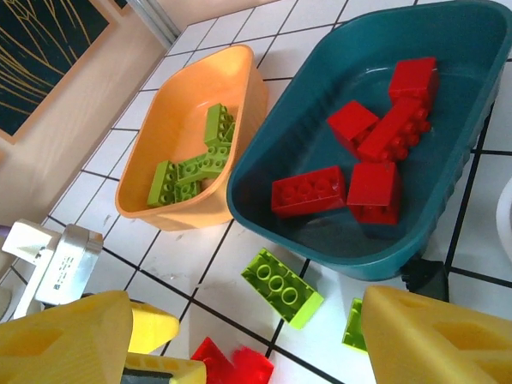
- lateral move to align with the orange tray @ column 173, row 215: left by 6.6 centimetres
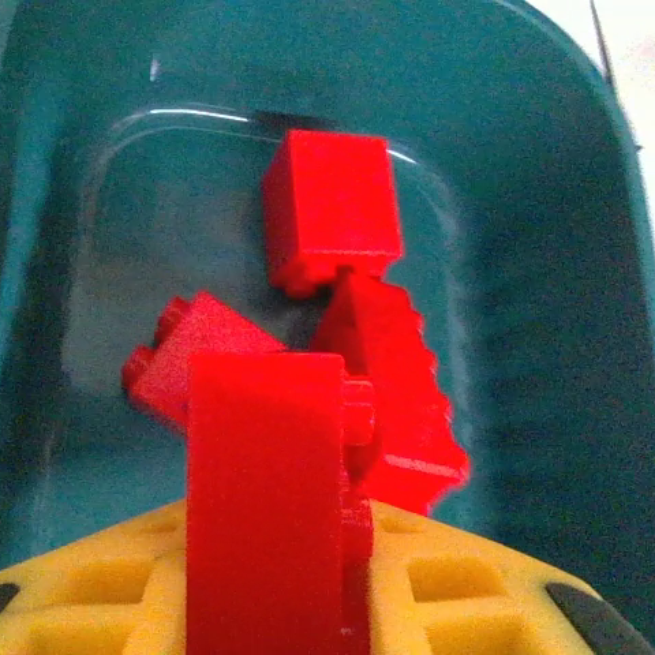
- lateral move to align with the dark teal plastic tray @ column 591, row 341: right by 8.9 centimetres
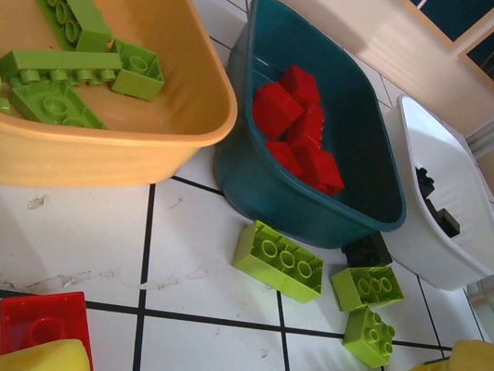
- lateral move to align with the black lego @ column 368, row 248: right by 9.0 centimetres
